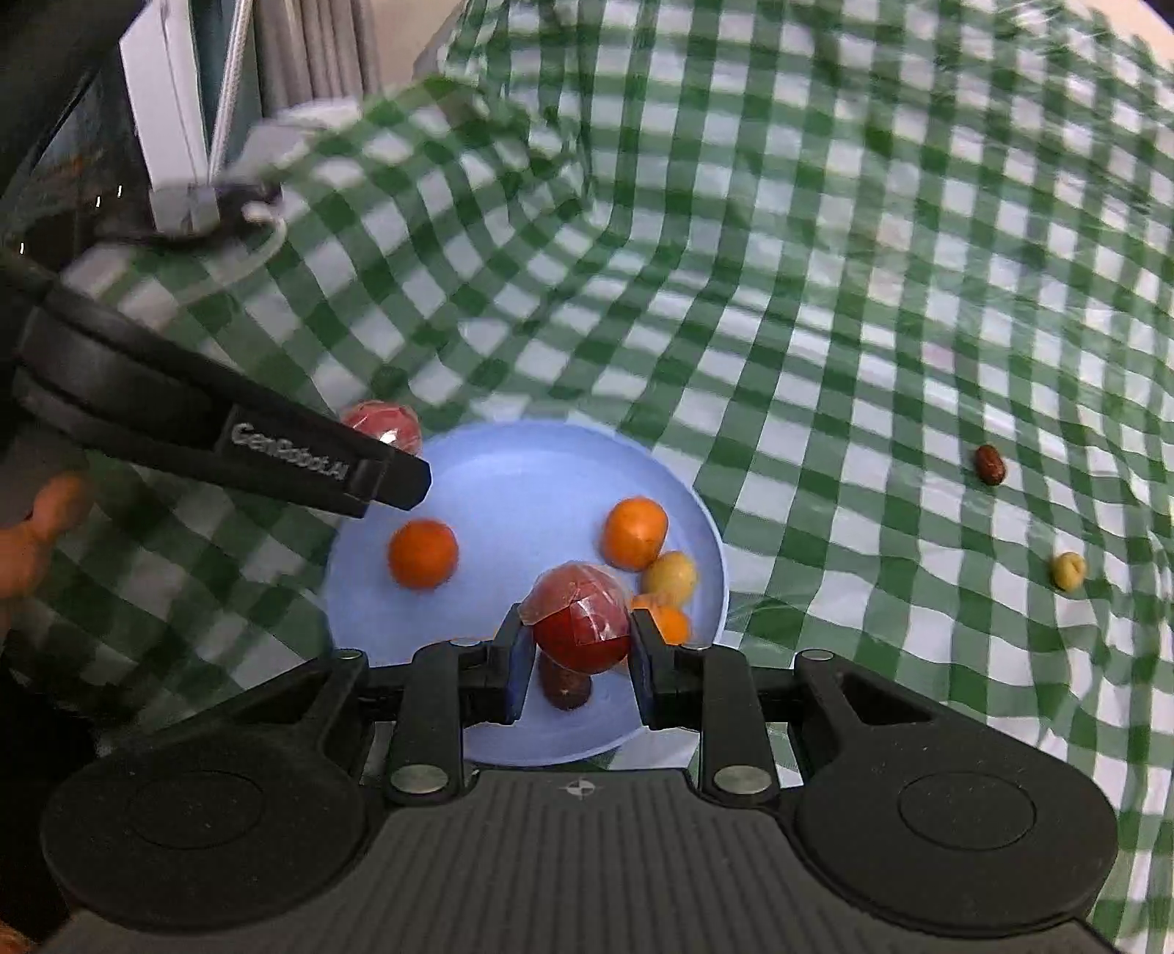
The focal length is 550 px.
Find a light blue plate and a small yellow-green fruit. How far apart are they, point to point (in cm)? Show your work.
Light blue plate: at (523, 494), depth ≈ 31.8 cm
Small yellow-green fruit: at (670, 577), depth ≈ 26.3 cm
Gap in the image plane ≈ 8.7 cm
Depth gap = 31.8 − 26.3 = 5.5 cm
Straight-line distance = √(gap in the image plane² + depth gap²) = √(8.7² + 5.5²) = 10.3 cm
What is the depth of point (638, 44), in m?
0.41
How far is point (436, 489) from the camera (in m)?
0.31
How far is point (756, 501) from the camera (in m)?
0.33
